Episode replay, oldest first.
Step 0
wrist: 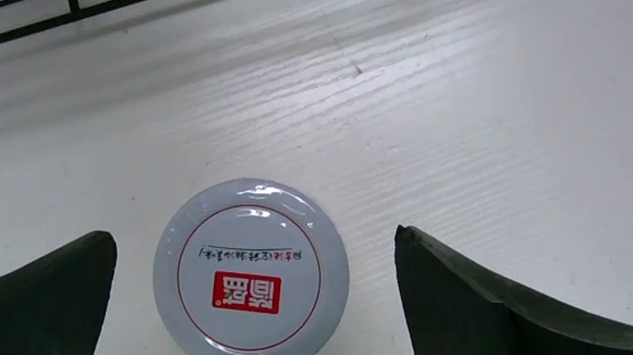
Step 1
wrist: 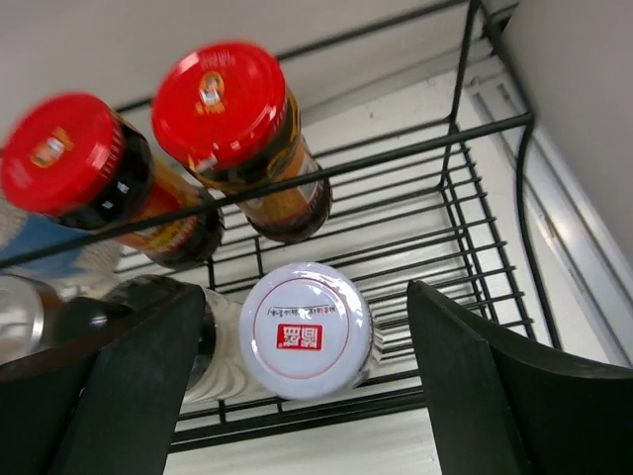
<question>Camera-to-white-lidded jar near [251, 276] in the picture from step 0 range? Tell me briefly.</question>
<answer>Close to 15.2 centimeters.</answer>
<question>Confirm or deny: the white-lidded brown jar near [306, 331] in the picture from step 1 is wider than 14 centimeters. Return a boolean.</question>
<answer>false</answer>
